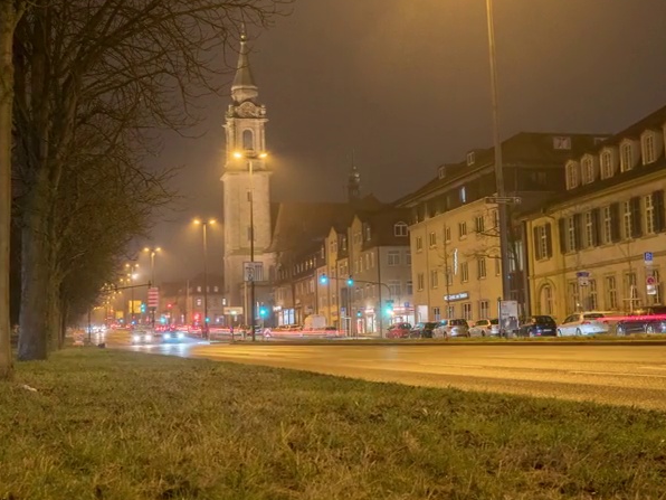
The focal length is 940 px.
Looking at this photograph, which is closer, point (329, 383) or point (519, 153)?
point (329, 383)

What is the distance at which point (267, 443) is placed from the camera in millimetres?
5720

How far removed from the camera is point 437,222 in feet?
261

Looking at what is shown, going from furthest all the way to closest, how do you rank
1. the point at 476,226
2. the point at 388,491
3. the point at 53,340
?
the point at 476,226 → the point at 53,340 → the point at 388,491

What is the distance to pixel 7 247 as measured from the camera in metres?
13.3

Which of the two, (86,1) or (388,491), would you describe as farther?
(86,1)

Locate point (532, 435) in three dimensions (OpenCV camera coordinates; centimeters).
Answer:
(132, 122, 622)

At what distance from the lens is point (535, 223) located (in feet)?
211

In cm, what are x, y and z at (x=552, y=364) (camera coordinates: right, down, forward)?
(430, 223, 1846)

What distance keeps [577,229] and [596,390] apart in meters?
48.8

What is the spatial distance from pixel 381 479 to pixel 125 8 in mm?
14714

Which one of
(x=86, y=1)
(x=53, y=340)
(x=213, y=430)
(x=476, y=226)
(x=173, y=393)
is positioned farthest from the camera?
(x=476, y=226)

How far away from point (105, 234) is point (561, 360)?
82.1ft

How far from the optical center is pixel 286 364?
23174 millimetres

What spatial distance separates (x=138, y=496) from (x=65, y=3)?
567 inches

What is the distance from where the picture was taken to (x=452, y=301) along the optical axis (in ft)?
254

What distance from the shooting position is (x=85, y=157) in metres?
25.7

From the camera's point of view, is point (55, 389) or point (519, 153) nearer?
point (55, 389)

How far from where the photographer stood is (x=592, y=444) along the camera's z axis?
576cm

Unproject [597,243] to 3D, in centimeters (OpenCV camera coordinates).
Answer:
(1588, -40, 5656)

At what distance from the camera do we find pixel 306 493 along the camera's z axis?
13.6ft

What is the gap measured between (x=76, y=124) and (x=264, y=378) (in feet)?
30.1

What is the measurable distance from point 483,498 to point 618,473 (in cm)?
96
